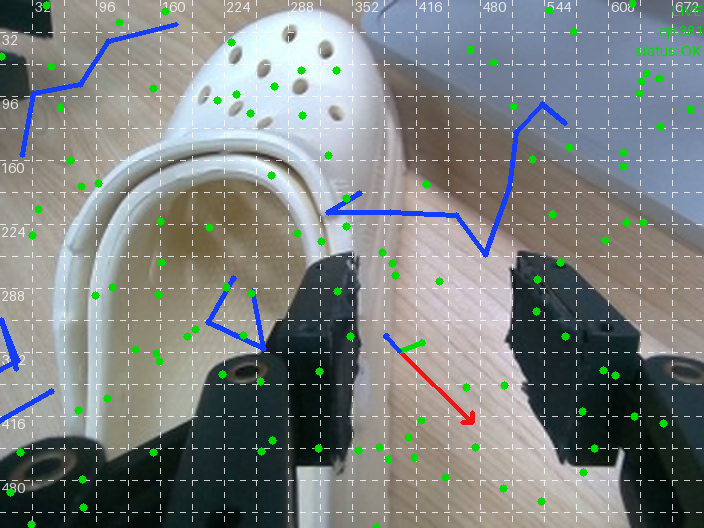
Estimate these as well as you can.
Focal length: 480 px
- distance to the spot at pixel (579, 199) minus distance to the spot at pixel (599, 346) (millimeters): 139
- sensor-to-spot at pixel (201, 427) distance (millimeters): 60
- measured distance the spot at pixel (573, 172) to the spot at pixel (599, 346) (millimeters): 169
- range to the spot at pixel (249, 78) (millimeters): 196
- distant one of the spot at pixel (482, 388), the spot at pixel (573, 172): spot at pixel (573, 172)
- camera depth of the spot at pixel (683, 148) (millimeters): 199
